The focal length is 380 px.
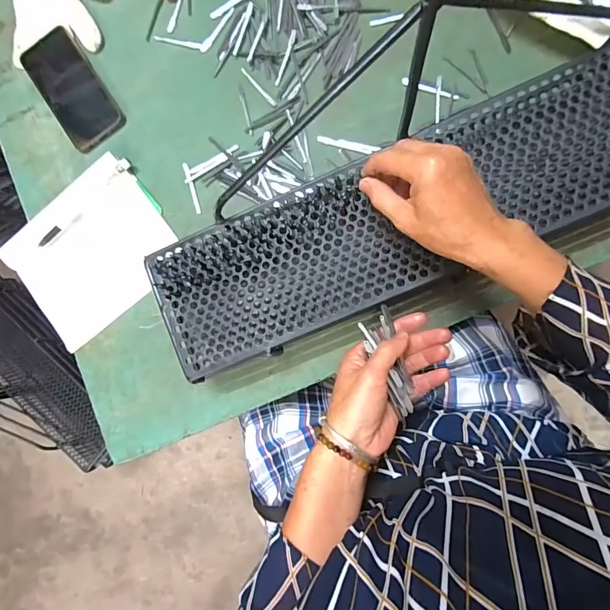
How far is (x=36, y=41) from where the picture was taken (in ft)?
1.718

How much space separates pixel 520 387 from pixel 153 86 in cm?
58.5

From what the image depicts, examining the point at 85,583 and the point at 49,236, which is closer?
the point at 49,236

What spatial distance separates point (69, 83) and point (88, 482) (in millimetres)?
1057

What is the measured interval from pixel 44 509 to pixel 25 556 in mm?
151

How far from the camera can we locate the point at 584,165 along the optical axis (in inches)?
14.23

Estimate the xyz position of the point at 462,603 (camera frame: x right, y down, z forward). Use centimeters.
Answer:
(8.6, 16.2, 21.0)

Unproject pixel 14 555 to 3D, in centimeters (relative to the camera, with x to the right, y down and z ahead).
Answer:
(-88.5, 76.2, 117.3)

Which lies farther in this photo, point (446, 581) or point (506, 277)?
point (506, 277)

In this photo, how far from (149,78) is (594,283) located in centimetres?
55.0

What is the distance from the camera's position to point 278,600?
300mm

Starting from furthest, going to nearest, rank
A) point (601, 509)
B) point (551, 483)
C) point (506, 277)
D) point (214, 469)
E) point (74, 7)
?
point (214, 469) → point (74, 7) → point (506, 277) → point (551, 483) → point (601, 509)

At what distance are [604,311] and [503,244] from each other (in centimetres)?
8.5

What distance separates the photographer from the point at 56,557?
1.163m

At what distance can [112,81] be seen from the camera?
51.0 centimetres

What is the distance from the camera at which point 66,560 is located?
1.180 meters

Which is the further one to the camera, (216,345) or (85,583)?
(85,583)

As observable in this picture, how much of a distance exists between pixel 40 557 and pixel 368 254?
1.407m

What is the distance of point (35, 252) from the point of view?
0.483 metres

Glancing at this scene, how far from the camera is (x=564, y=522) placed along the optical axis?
221 millimetres

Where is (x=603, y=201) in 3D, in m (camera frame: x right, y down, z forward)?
(0.275, -0.096, 0.355)

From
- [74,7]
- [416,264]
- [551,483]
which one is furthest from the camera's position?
[74,7]

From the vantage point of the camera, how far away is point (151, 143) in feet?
1.624
